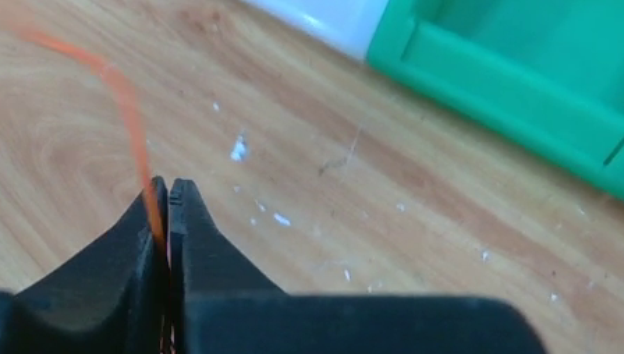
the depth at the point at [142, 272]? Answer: 8.8 cm
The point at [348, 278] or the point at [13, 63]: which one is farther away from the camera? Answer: the point at [13, 63]
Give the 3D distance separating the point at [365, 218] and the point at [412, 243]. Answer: 2.3 cm
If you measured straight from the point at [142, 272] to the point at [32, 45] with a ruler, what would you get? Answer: 29.4 cm
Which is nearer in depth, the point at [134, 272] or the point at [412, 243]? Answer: the point at [134, 272]
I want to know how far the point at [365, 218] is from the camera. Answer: 28.7 cm
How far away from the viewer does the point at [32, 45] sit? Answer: 32.9 cm
